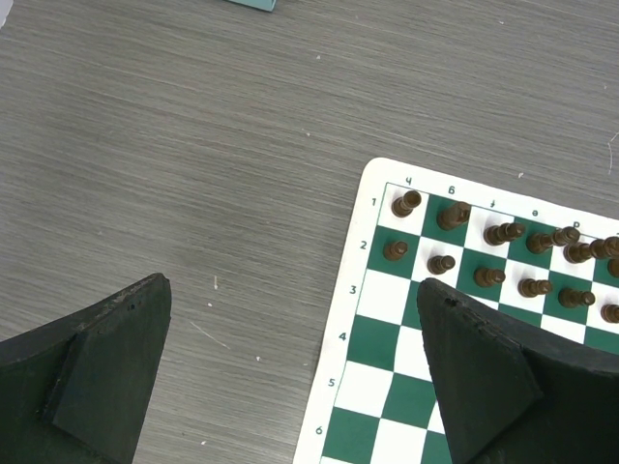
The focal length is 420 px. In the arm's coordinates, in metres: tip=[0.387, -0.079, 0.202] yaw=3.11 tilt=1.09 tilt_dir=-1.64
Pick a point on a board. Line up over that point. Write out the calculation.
Board: pixel (372, 422)
Going straight down, the gripper lands at: (280, 307)
Gap right in the image ≈ 0.071 m
Gap up in the image ≈ -0.086 m
Image right, in the arm's axes = (cos(yaw), sin(yaw)) = (cos(3.11), sin(3.11)) = (-1.000, 0.032)
Image up, in the arm's axes = (-sin(yaw), cos(yaw)) = (-0.032, -1.000)
Move = gap right × image right + gap up × image up = 0.071 × (-1.000, 0.032) + (-0.086) × (-0.032, -1.000) = (-0.068, 0.088) m
Goal = tip + move = (0.387, -0.079) + (-0.068, 0.088) = (0.319, 0.009) m
Distance to move = √((-0.068)² + 0.088²) = 0.111 m
Lined up before moving (within 0.02 m)? 0.111 ≥ 0.02, so no
